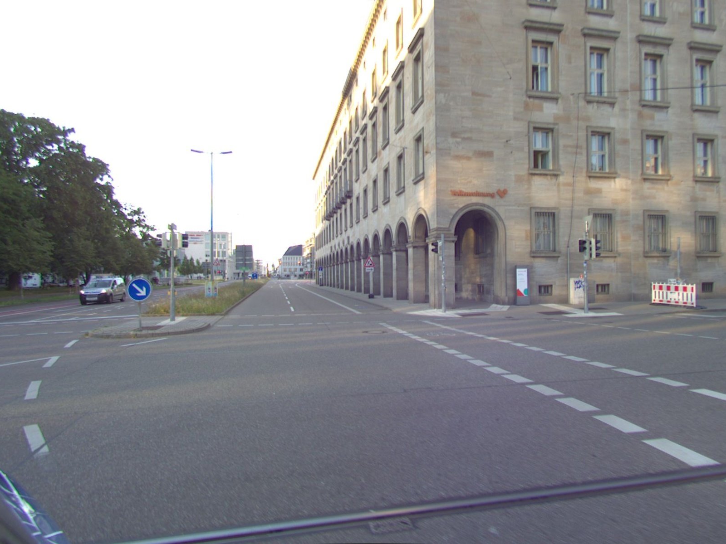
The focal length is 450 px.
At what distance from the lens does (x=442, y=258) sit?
2030 centimetres

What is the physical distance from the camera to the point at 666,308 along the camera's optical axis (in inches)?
819

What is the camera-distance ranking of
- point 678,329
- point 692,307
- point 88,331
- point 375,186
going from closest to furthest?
point 678,329, point 88,331, point 692,307, point 375,186

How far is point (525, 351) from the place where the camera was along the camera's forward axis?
369 inches

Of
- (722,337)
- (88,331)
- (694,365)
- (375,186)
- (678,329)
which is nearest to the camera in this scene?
(694,365)

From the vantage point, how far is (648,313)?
19.5 meters

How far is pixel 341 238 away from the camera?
5233cm

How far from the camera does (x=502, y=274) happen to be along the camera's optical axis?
2206 centimetres

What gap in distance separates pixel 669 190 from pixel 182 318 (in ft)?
82.9

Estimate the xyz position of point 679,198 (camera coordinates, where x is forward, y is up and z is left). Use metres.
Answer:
(24.14, 3.91, -17.21)

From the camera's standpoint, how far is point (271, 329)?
14.7 metres

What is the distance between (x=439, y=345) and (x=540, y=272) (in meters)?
14.0

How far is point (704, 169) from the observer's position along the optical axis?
82.2 feet

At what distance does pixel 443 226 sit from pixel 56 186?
43.2 m

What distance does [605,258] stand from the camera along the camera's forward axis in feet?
76.3

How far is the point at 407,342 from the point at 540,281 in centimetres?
1391

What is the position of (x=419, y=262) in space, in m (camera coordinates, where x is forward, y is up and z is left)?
(25.36, 0.53, -3.23)

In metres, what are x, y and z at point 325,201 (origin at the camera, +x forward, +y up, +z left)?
(69.61, 10.60, 5.77)

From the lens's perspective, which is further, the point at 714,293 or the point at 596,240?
the point at 714,293

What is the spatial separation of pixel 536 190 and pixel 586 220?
10.4ft

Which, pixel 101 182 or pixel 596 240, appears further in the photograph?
pixel 101 182

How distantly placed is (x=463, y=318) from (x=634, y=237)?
11.7 m

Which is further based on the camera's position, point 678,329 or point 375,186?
point 375,186
